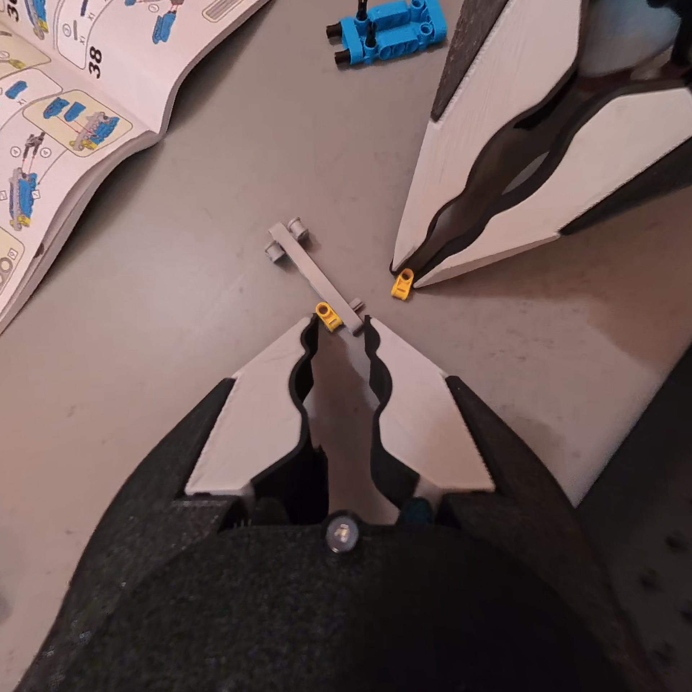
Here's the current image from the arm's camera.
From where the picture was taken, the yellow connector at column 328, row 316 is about 15.1 cm away.
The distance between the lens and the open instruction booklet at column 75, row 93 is 15.0 cm.
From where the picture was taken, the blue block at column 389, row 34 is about 16.0 cm away.
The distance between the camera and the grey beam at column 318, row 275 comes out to 15.2 cm.
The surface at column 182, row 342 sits 15.3 cm from the camera.
